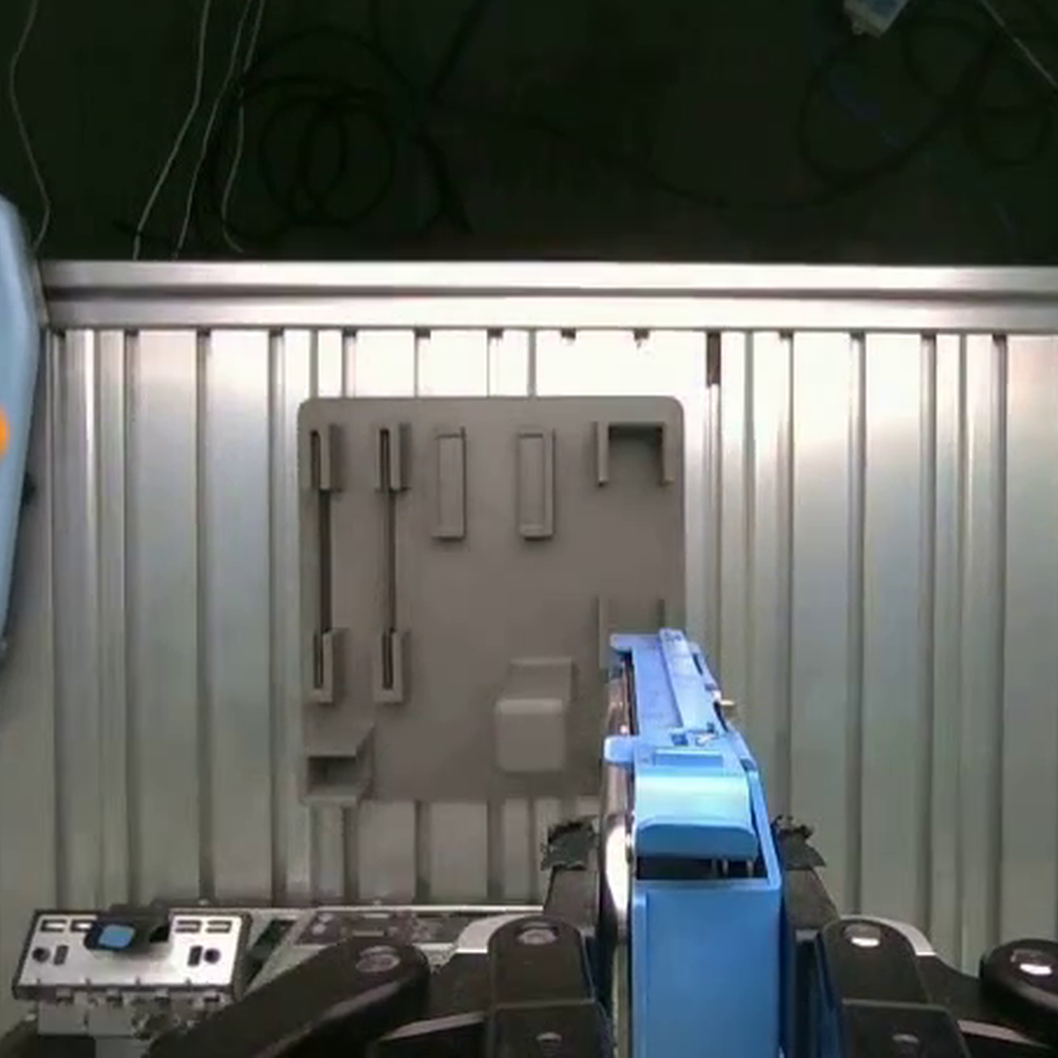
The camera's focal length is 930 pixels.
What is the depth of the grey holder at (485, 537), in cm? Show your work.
Real size ~ 21.6 cm
Opposite edges: (490, 399), (495, 800)
Size in pixels = sqrt((495 - 490)**2 + (800 - 399)**2) = 401 px
Distance = focal length * real size / size in pixels = 930 * 21.6 / 401 = 50.1 cm
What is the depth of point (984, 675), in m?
0.513
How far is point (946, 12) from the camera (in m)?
1.310
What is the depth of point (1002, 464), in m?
0.512
